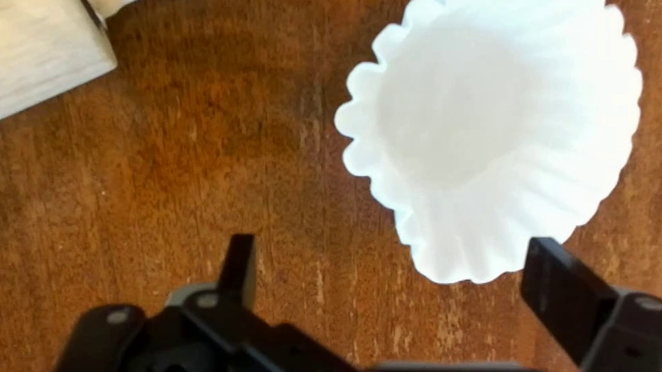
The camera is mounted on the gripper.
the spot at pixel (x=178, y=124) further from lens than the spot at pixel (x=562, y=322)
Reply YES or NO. YES.
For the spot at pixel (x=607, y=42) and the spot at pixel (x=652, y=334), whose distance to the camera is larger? The spot at pixel (x=607, y=42).
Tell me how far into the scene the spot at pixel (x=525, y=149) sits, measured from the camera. 271 millimetres.
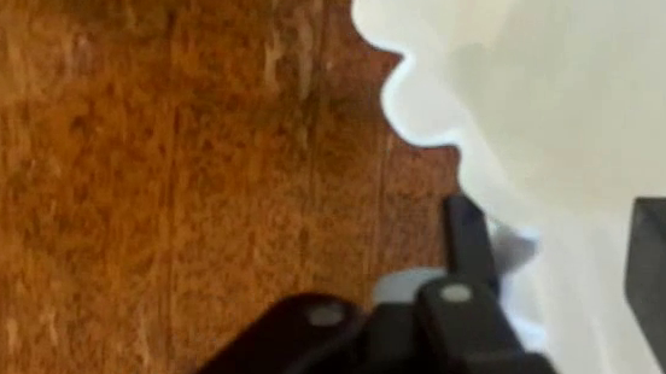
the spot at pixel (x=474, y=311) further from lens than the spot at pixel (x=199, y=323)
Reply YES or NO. NO.
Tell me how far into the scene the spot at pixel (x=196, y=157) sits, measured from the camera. 198 millimetres.
